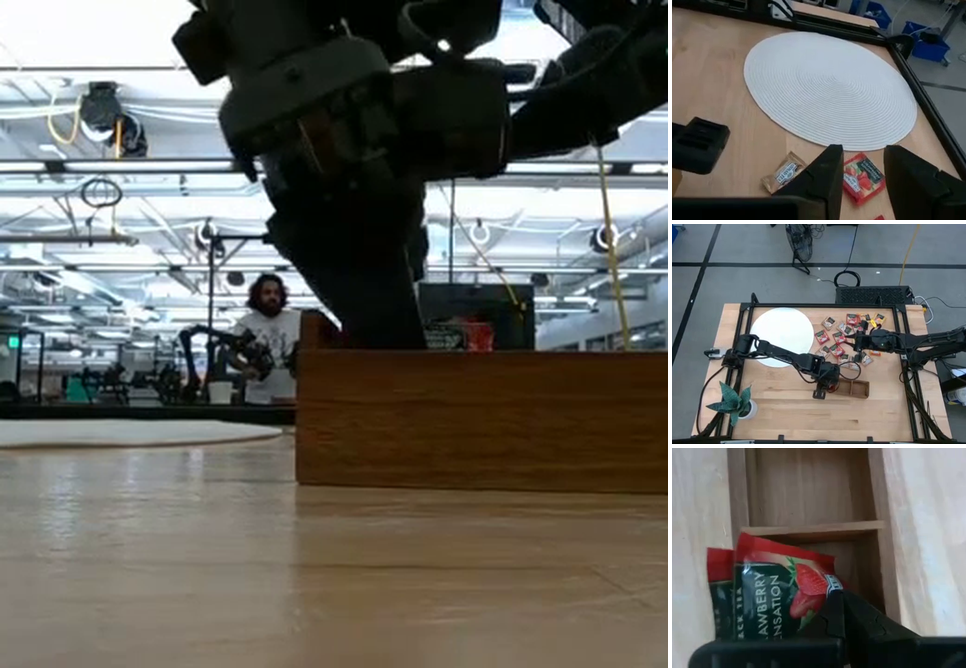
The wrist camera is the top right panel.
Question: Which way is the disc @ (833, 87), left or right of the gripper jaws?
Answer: The lateral correction needed for the disc @ (833, 87) is to the left.

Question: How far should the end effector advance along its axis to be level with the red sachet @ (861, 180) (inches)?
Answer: The approach-axis offset between the TCP and the red sachet @ (861, 180) is 7.1 in.

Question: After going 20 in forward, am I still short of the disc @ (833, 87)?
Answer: no

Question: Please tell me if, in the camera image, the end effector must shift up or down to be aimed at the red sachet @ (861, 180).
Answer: The gripper, to aim squarely at the red sachet @ (861, 180), must move in the image down.

